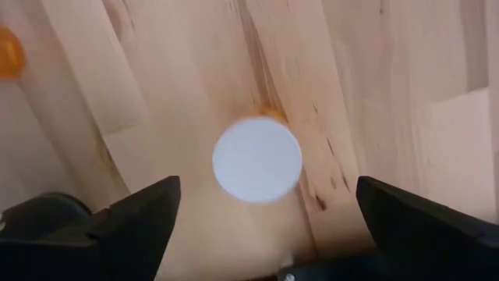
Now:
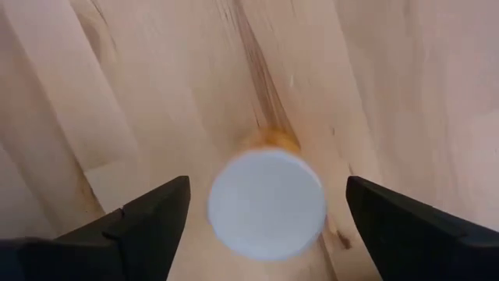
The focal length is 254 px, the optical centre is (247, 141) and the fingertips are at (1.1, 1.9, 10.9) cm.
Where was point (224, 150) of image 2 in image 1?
[224, 120]
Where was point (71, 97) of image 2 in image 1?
[93, 70]
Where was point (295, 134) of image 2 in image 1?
[284, 110]
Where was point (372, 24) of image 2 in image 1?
[353, 21]
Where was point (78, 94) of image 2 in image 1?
[100, 68]
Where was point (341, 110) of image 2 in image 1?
[324, 92]
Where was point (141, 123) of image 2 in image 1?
[153, 93]
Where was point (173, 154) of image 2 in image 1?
[181, 122]
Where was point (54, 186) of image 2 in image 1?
[76, 148]
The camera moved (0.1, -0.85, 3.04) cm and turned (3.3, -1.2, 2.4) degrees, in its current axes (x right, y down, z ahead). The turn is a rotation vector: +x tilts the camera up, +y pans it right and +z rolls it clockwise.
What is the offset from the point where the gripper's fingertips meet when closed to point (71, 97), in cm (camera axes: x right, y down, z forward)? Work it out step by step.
In image 1: (93, 70)
Lens distortion: small
Without the rotation = (93, 70) rotated by (-3.3, 1.2, -2.4) degrees = (100, 92)
Disparity in x = 100 − 71 = 29 px
Pixels from centre = 100 − 247 = -147 px
Depth = (focal length × move right − pixels from centre × move ahead) / disparity = (254 × 0.1 − (-147) × 3.04) / 29 = (25.4 − (-446.88)) / 29 = 472.28 / 29 = 16.3 cm
Right of the camera ≈ -11.5 cm
Down from the camera ≈ -2.9 cm
From the fingertips = (right, down, depth) − fingertips = (-11.5, -2.9, 16.3) − (1.1, 1.9, 10.9) = (-12.6, -4.8, 5.4) cm
Between the fingers? no
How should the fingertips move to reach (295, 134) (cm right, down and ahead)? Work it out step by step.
In image 1: (284, 110)
Lens distortion: small
Without the rotation = (284, 110) rotated by (-3.3, 1.2, -2.4) degrees = (288, 123)
Disparity in y = 123 − 134 = -11 px
Pixels from centre = 123 − 141 = -18 px
Depth = (focal length × move down − pixels from centre × move ahead) / disparity = (254 × (-0.85) − (-18) × 3.04) / (-11) = (-215.9 − (-54.72)) / (-11) = -161.18 / (-11) = 14.7 cm
Right of the camera = (x − centre x) × depth / focal length = (295 − 247) × 14.7 / 254 = 2.8 cm
Down from the camera = (y − centre y) × depth / focal length = (134 − 141) × 14.7 / 254 = -0.4 cm
From the fingertips = (right, down, depth) − fingertips = (2.8, -0.4, 14.7) − (1.1, 1.9, 10.9) = (1.7, -2.3, 3.8) cm
Between the fingers? no
